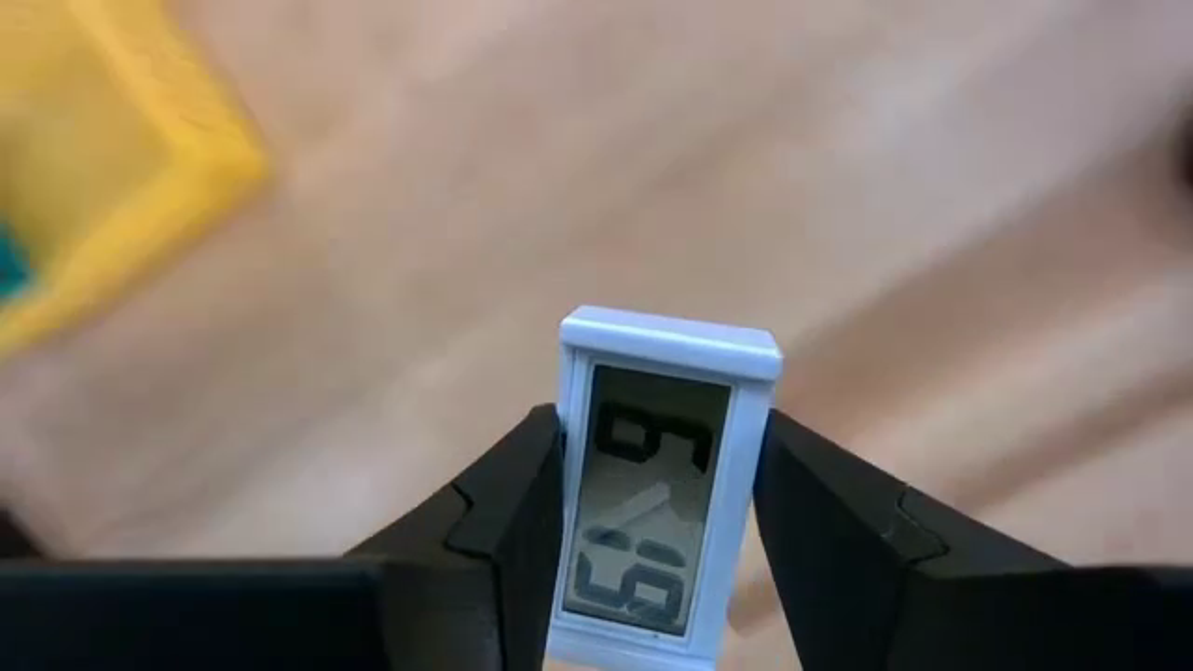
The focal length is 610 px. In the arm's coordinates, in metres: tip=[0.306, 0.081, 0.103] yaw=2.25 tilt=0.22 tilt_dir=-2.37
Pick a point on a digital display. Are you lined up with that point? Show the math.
Digital display: at (657, 412)
Spot straight below the gripper: (657, 446)
Gap right in the image ≈ -0.001 m
Gap up in the image ≈ 0.008 m
Image right, in the arm's axes = (cos(yaw), sin(yaw)) = (cos(2.25), sin(2.25)) = (-0.628, 0.778)
Image up, in the arm's axes = (-sin(yaw), cos(yaw)) = (-0.778, -0.628)
Move = gap right · image right + gap up · image up = -0.001 · (-0.628, 0.778) + 0.008 · (-0.778, -0.628) = (-0.006, -0.006) m
New position = tip + move = (0.306, 0.081) + (-0.006, -0.006) = (0.300, 0.075) m
Length of the move = √((-0.006)² + (-0.006)²) = 0.008 m
Lined up (within 0.02 m)? 0.008 < 0.02, so yes
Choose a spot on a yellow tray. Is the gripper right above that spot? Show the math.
Yellow tray: at (131, 155)
Spot straight below the gripper: (657, 446)
Gap right in the image ≈ -0.167 m
Gap up in the image ≈ 0.070 m
Image right, in the arm's axes = (cos(yaw), sin(yaw)) = (cos(2.25), sin(2.25)) = (-0.628, 0.778)
Image up, in the arm's axes = (-sin(yaw), cos(yaw)) = (-0.778, -0.628)
Move = gap right · image right + gap up · image up = -0.167 · (-0.628, 0.778) + 0.070 · (-0.778, -0.628) = (0.050, -0.174) m
New position = tip + move = (0.306, 0.081) + (0.050, -0.174) = (0.356, -0.093) m
Length of the move = √(0.050² + (-0.174)²) = 0.181 m
Lined up (within 0.02 m)? 0.181 ≥ 0.02, so no
